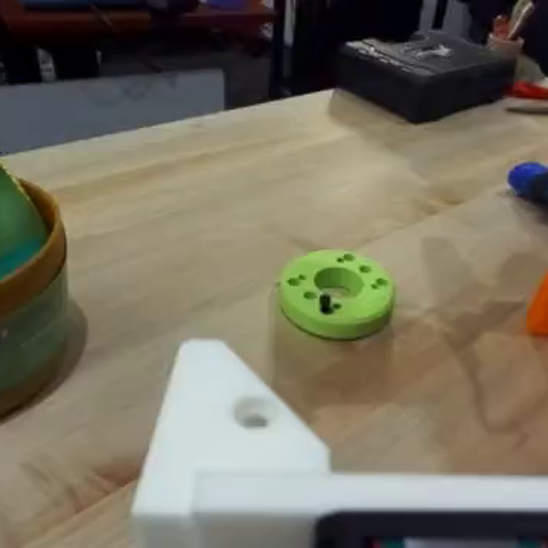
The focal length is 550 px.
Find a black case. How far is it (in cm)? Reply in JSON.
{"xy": [431, 69], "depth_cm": 73.5}
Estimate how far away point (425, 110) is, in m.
0.734
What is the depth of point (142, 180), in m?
0.552
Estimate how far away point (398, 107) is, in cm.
74.8
